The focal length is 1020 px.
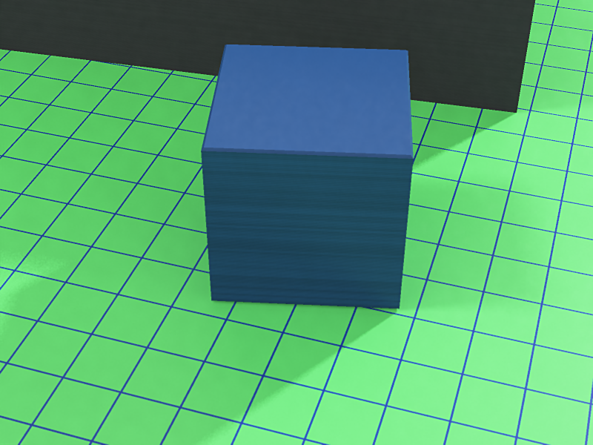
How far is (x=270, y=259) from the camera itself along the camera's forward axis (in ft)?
1.078

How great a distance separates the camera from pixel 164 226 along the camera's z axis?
1.224 feet

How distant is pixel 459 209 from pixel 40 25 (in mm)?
210

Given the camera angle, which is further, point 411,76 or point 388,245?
point 411,76

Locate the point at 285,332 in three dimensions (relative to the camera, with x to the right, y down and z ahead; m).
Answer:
(-0.003, 0.036, 0.331)

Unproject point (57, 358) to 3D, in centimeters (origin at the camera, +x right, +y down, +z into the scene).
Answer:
(-7.6, 4.3, 32.2)

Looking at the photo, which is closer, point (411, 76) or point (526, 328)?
point (526, 328)

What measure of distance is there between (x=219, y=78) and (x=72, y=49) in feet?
0.506

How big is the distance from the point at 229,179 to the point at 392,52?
79 mm

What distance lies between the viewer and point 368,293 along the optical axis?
1.100 ft

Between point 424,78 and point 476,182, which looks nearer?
point 476,182

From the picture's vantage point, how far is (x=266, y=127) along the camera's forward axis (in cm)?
31.1

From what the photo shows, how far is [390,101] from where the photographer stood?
322 millimetres

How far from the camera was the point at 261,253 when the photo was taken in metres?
0.327

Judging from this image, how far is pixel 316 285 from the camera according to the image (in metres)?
0.335

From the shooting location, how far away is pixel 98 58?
1.518 feet

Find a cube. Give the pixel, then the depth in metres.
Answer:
[308,176], 0.306 metres

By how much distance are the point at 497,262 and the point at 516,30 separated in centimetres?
10.5
